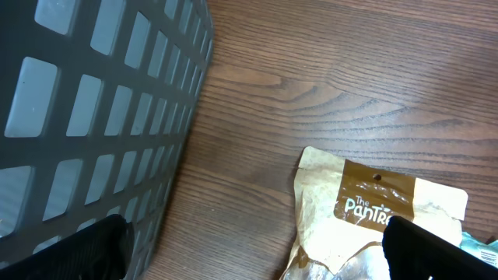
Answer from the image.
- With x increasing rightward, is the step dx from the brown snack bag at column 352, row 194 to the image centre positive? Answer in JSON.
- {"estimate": "no"}
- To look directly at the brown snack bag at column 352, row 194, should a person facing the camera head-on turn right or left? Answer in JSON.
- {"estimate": "left"}
